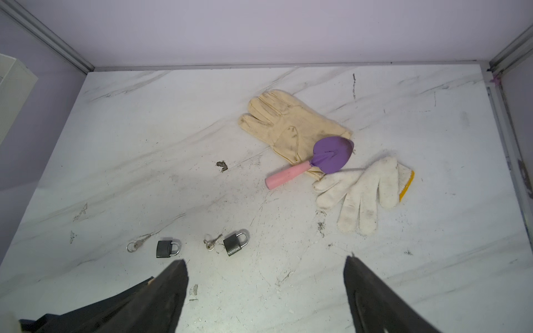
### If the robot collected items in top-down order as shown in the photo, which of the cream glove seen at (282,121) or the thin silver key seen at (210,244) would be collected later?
the thin silver key

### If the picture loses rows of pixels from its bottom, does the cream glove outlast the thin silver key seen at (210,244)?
yes

